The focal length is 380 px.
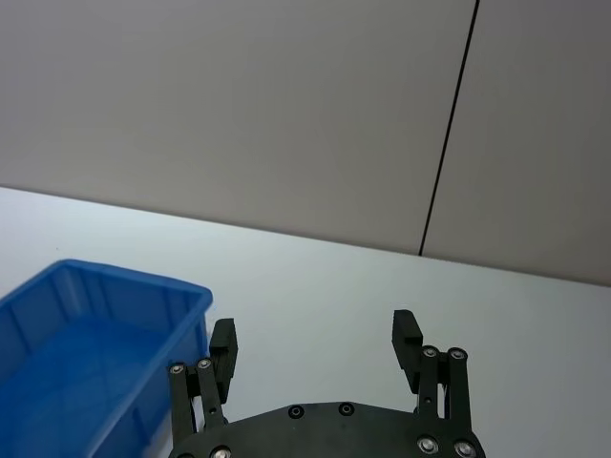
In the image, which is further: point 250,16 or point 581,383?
point 250,16

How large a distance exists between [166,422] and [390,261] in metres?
0.34

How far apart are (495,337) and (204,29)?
513 millimetres

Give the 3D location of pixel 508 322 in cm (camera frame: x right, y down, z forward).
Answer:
(24.0, 11.0, 43.9)

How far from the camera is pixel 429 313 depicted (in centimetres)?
44.8

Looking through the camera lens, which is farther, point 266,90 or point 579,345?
point 266,90

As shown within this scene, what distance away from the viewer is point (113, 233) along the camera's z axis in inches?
22.32

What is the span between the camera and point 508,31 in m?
0.40

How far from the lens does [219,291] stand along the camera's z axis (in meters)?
0.47

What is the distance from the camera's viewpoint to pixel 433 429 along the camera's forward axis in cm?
9.8

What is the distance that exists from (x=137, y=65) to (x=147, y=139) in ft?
0.35

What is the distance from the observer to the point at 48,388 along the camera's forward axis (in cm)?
33.7

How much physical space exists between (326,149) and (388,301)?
21.8 centimetres

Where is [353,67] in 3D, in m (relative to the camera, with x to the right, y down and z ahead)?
(0.060, -0.198, 0.457)

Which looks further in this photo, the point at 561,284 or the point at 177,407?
the point at 561,284

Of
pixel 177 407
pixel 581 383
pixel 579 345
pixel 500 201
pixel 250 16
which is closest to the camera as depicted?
pixel 177 407

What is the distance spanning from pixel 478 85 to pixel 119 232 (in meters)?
0.53

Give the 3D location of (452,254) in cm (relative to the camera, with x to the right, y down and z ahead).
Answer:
(21.5, 3.6, 54.4)

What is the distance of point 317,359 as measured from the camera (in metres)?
0.39

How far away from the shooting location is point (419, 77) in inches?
17.54

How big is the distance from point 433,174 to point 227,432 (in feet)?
1.50

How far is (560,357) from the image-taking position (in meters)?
0.40

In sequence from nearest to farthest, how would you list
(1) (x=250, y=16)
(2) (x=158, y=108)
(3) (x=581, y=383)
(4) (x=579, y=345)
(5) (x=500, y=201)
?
(3) (x=581, y=383) → (4) (x=579, y=345) → (1) (x=250, y=16) → (5) (x=500, y=201) → (2) (x=158, y=108)
